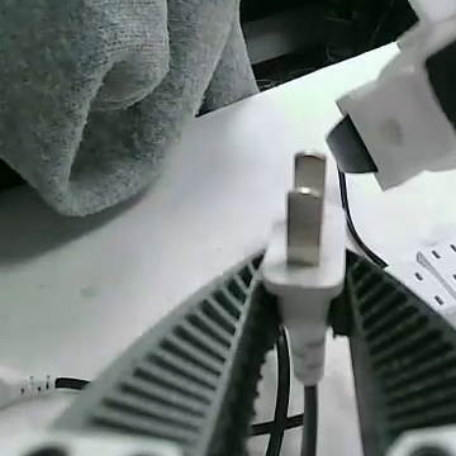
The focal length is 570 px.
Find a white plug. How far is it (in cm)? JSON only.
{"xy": [305, 255], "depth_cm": 12.0}
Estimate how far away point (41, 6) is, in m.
0.31
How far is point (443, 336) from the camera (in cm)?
9.8
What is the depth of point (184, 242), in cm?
32.7
